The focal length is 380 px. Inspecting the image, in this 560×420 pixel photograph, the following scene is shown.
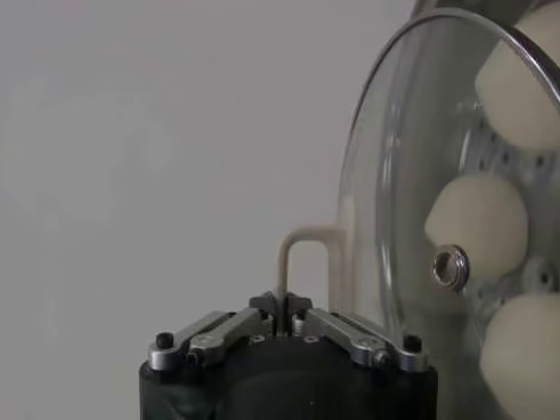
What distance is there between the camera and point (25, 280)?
1.566 ft

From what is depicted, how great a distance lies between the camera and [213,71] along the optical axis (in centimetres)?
47.5

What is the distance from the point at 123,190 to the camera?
0.478 metres

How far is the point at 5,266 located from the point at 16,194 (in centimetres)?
9.7

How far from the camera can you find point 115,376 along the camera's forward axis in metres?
0.474

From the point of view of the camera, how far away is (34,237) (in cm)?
47.9

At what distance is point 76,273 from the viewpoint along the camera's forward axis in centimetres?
47.9

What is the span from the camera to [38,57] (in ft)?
1.567

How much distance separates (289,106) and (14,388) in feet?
1.704

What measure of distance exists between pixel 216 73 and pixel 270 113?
0.086 meters

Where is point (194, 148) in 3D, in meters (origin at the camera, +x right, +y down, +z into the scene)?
(-0.110, -0.078, 0.476)

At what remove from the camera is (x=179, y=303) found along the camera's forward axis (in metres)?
0.478

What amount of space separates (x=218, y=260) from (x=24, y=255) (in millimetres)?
262

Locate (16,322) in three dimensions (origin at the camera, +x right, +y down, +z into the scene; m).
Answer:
(-0.352, 0.150, 0.475)

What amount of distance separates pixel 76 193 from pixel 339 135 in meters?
0.354

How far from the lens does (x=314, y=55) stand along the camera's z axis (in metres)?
0.492

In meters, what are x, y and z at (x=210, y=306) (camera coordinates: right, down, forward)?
(-0.090, 0.124, 0.478)

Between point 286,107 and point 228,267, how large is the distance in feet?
0.720
